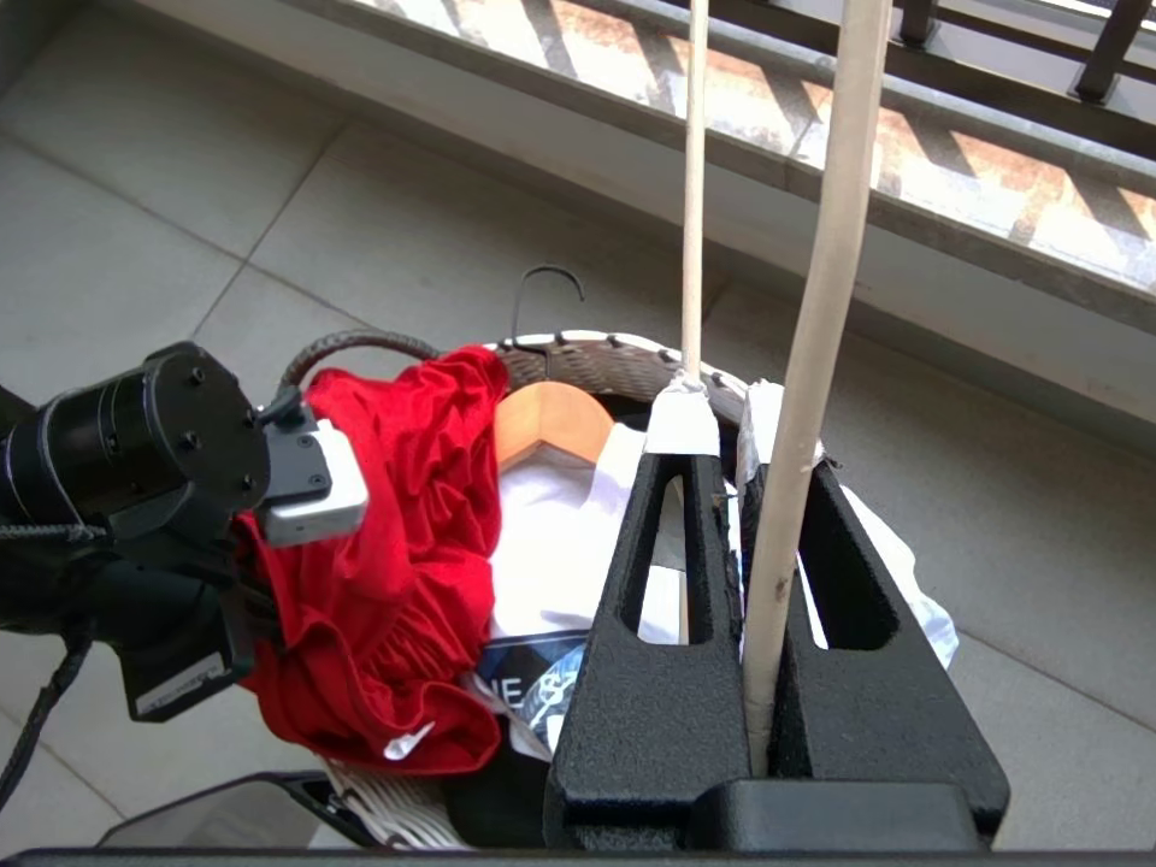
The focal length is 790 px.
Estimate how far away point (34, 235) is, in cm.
109.1
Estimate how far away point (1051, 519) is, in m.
0.747
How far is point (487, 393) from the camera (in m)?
0.514
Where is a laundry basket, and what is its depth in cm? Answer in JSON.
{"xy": [608, 361], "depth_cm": 52.6}
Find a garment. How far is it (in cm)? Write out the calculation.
Pixel: (416, 566)
Edge pixels: (367, 765), (376, 380)
Span in the image = sqrt((376 - 367)^2 + (765 - 380)^2) = 385 px
True span ≈ 21.1 cm
Distance from the camera = focal length * true span / span in the image = 790 * 21.1 / 385 = 43.3 cm
